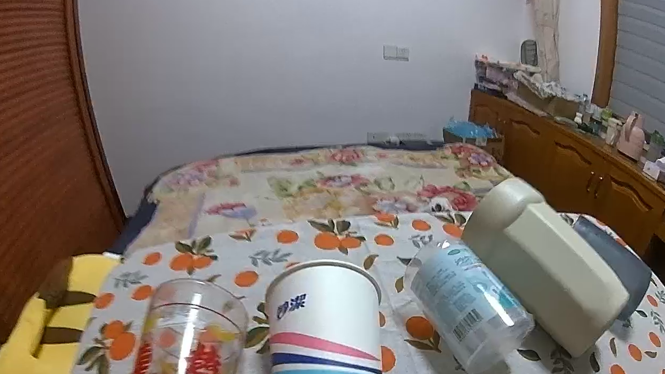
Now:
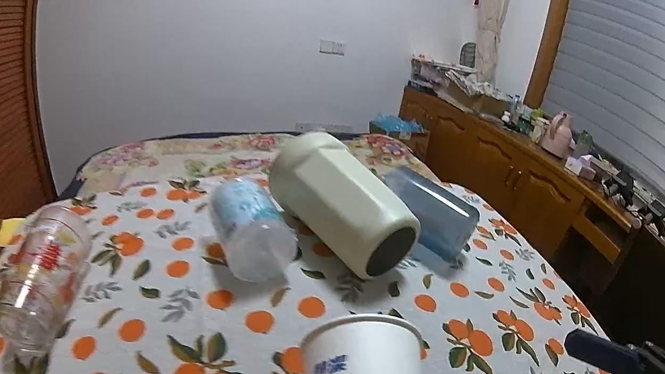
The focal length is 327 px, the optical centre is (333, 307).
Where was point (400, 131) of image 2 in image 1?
[476, 137]
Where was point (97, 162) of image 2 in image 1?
[169, 182]
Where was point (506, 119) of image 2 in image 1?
[578, 120]
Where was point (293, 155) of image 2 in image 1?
[501, 210]
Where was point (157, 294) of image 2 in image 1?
out of view
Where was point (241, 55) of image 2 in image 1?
[304, 65]
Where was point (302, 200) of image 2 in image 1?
[514, 265]
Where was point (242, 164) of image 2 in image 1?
[332, 182]
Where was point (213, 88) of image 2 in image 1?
[278, 100]
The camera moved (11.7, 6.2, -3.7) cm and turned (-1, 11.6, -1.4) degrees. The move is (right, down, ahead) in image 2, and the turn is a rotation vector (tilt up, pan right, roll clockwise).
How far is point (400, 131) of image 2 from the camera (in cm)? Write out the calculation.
Match in image 1: (476, 137)
Lens distortion: too large to triangulate
Estimated depth ≈ 175.1 cm
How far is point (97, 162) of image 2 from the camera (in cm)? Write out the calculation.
Match in image 1: (169, 182)
Lens distortion: too large to triangulate
Estimated depth ≈ 90.1 cm
